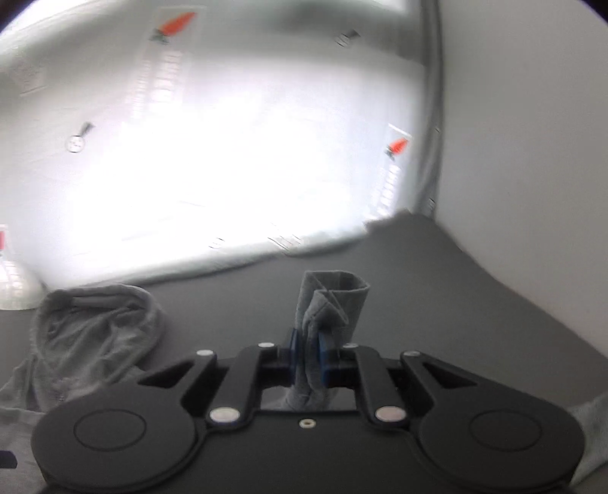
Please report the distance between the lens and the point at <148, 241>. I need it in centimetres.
Close to 44.7 cm.
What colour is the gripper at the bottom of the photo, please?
The gripper is mostly black.
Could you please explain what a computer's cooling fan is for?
A cooling fan moves air to carry heat away from the computer's parts so that they don't overheat.
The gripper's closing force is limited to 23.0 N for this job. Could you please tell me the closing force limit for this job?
23.0 N
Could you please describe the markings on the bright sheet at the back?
The sheet has scattered printed markings, including pointed orange-red shapes that look like carrots.
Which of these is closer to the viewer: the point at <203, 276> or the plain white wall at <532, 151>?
The plain white wall at <532, 151> is closer.
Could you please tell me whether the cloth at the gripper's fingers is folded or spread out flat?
It is folded.
